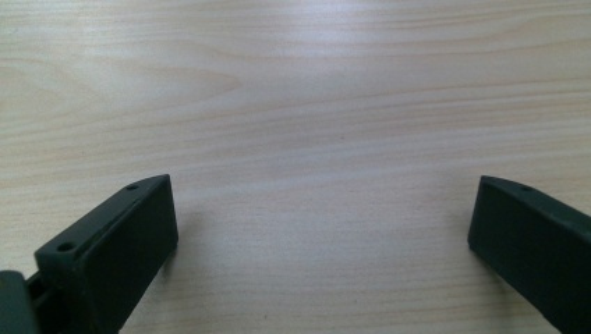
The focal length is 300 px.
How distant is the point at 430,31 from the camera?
0.460 ft

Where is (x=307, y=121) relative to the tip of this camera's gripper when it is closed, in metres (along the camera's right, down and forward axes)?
(-0.004, -0.024, 0.005)

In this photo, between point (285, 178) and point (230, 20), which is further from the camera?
point (230, 20)

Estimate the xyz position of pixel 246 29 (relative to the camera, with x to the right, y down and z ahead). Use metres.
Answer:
(-0.023, -0.063, 0.139)

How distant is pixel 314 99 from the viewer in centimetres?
12.2

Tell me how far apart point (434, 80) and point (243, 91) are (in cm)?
8.0

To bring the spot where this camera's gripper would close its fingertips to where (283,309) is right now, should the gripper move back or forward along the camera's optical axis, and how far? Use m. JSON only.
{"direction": "back", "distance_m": 0.025}

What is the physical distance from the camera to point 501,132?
0.380 ft

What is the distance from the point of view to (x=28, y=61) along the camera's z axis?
12.9cm

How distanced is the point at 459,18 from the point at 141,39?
5.86 inches

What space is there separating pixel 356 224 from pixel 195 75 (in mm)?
89

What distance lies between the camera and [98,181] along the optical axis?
10.5 cm

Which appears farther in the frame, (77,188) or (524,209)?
(77,188)

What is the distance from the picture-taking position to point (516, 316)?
88mm

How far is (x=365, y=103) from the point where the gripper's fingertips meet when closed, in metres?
0.04

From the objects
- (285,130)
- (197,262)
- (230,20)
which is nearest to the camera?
(197,262)

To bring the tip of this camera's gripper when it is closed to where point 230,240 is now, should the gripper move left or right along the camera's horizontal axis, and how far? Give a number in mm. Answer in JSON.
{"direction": "left", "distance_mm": 29}

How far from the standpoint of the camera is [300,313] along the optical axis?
0.09 m

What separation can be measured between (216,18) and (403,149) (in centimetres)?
10.5

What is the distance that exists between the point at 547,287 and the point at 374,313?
42mm

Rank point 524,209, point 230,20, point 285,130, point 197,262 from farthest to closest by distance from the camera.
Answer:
point 230,20 → point 285,130 → point 197,262 → point 524,209

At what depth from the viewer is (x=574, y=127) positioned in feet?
0.38

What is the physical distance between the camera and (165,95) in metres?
0.12

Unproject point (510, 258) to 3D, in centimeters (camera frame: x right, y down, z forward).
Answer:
(5.1, 2.2, 7.1)

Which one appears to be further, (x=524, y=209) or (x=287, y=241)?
(x=287, y=241)

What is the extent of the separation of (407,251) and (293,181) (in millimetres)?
43

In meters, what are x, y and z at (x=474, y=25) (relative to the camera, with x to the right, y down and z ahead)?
(0.085, -0.067, 0.142)
